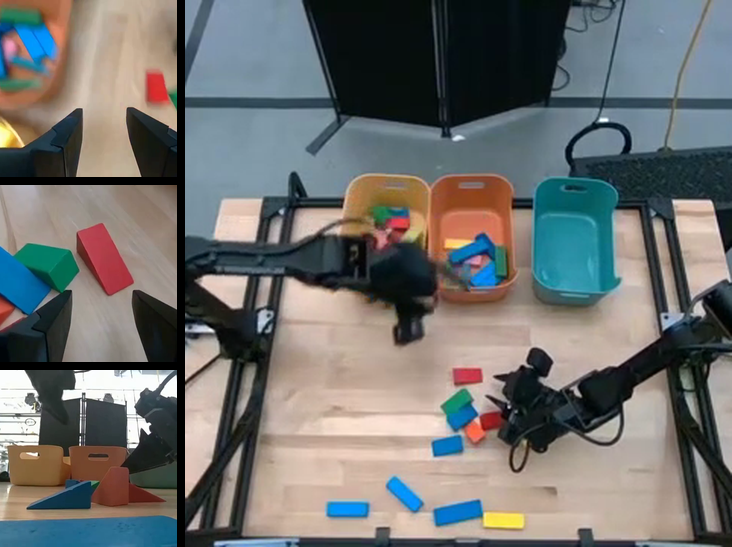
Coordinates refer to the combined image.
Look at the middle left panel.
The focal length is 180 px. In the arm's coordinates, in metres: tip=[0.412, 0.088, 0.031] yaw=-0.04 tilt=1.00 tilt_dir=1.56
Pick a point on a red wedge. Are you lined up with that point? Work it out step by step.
Red wedge: at (103, 257)
Spot straight below the gripper: (101, 318)
Gap right in the image ≈ 0.004 m
Gap up in the image ≈ 0.051 m
Image right, in the arm's axes = (cos(yaw), sin(yaw)) = (cos(-0.04), sin(-0.04)) = (0.999, -0.040)
Image up, in the arm's axes = (-sin(yaw), cos(yaw)) = (0.040, 0.999)
Move = gap right × image right + gap up × image up = 0.004 × (0.999, -0.040) + 0.051 × (0.040, 0.999) = (0.006, 0.051) m
Target = tip + move = (0.412, 0.088) + (0.006, 0.051) = (0.418, 0.139) m
Distance to move = √(0.006² + 0.051²) = 0.051 m
Lined up (within 0.02 m)? 0.051 ≥ 0.02, so no
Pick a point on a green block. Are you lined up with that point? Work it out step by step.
Green block: at (47, 265)
Spot straight below the gripper: (101, 318)
Gap right in the image ≈ -0.042 m
Gap up in the image ≈ 0.035 m
Image right, in the arm's axes = (cos(yaw), sin(yaw)) = (cos(-0.04), sin(-0.04)) = (0.999, -0.040)
Image up, in the arm's axes = (-sin(yaw), cos(yaw)) = (0.040, 0.999)
Move = gap right × image right + gap up × image up = -0.042 × (0.999, -0.040) + 0.035 × (0.040, 0.999) = (-0.041, 0.037) m
Target = tip + move = (0.412, 0.088) + (-0.041, 0.037) = (0.371, 0.125) m
Distance to move = √((-0.041)² + 0.037²) = 0.055 m
Lined up (within 0.02 m)? 0.055 ≥ 0.02, so no
